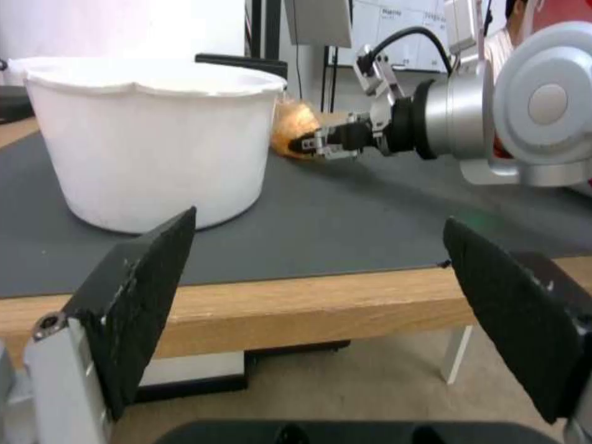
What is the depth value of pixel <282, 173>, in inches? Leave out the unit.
17.0
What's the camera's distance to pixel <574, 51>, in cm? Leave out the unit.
25.7
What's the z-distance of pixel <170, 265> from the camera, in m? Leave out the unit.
0.106
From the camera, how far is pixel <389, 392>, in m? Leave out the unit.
1.191
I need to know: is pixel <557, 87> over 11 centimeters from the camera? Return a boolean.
True
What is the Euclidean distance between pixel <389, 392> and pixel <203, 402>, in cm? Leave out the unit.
71.8
